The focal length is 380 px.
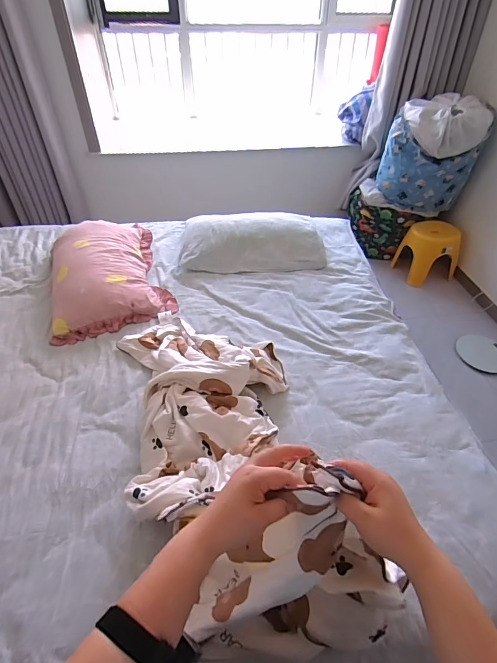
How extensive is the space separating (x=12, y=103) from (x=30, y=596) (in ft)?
8.056

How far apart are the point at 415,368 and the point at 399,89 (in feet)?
6.596

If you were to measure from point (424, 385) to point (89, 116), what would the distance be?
8.051ft

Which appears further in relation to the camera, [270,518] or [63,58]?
[63,58]

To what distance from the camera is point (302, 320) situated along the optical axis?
57.36 inches

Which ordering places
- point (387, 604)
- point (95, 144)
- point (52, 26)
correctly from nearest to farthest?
1. point (387, 604)
2. point (52, 26)
3. point (95, 144)

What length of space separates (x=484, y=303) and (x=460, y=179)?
0.800 metres

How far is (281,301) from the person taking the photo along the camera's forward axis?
1.541m

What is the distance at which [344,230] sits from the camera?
2.002m

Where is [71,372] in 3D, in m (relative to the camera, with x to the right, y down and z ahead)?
(-0.588, 0.134, 1.257)

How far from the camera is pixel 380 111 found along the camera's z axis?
243.1cm

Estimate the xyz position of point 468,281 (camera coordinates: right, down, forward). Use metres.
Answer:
(1.507, -0.344, 2.538)

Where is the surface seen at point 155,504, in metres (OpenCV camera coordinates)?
(-0.201, 0.376, 0.828)

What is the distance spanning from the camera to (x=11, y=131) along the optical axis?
7.300ft

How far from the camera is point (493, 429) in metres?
1.897

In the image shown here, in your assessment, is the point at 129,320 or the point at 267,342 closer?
the point at 267,342

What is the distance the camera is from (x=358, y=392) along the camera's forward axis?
3.913 ft

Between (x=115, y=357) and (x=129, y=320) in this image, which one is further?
(x=129, y=320)

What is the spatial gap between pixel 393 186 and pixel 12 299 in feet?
7.387

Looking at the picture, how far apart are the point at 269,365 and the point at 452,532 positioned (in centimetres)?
62.9

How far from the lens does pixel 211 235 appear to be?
1712 millimetres

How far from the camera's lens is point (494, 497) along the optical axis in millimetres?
956

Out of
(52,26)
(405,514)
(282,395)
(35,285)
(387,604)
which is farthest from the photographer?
(52,26)
